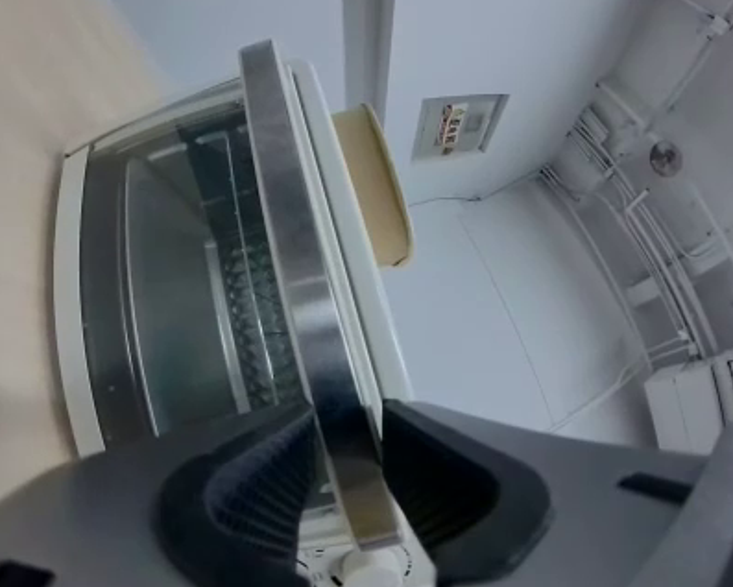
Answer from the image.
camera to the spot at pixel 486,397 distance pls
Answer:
That's 165.6 centimeters.
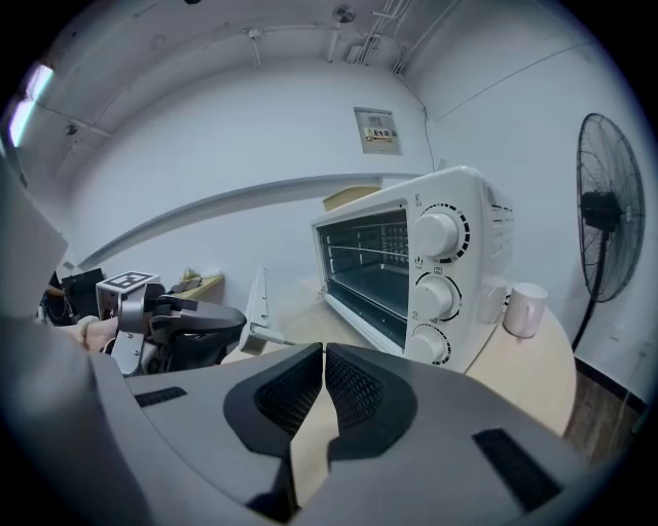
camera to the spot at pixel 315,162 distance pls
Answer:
That's 118.1 centimeters.
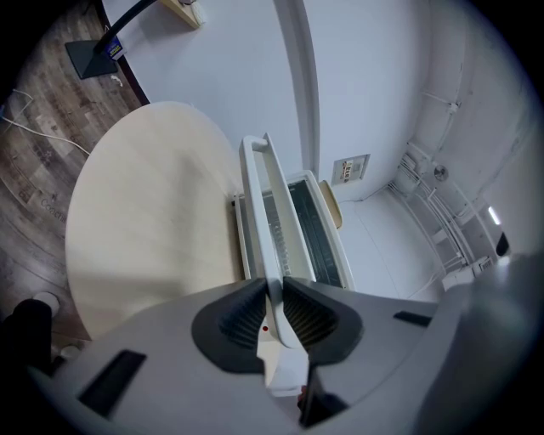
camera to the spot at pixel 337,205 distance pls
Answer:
That's 34.5 centimeters.
